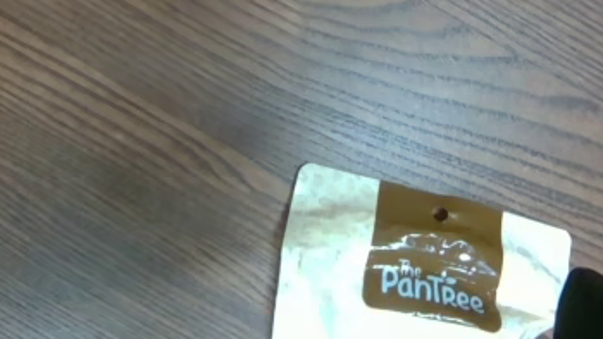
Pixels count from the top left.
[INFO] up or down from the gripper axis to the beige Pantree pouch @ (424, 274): down
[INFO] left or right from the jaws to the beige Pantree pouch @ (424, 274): right
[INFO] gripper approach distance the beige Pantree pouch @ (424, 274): 145 millimeters
